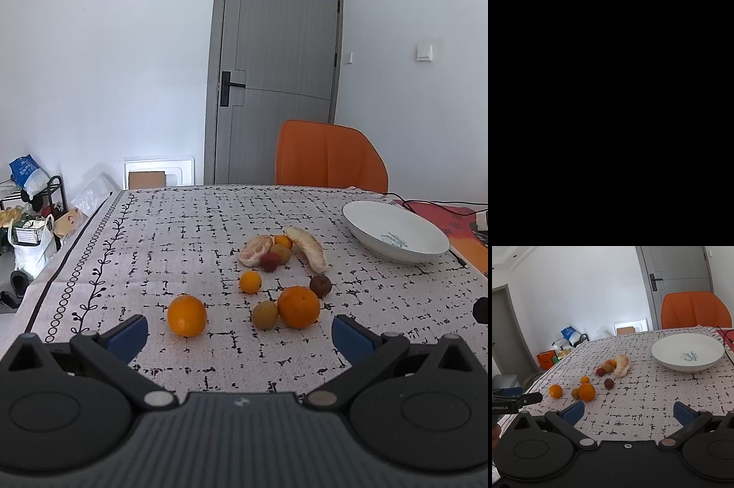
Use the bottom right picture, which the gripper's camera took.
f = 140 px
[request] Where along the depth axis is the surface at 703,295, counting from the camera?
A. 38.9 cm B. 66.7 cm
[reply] B
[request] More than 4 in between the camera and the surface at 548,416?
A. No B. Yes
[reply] A
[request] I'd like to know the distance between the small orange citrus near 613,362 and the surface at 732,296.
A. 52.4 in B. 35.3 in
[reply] A
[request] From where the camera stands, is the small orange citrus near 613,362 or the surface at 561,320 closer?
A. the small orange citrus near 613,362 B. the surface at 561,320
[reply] A
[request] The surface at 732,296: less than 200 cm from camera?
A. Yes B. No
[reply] A
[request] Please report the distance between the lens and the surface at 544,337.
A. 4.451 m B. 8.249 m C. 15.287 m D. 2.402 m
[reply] D
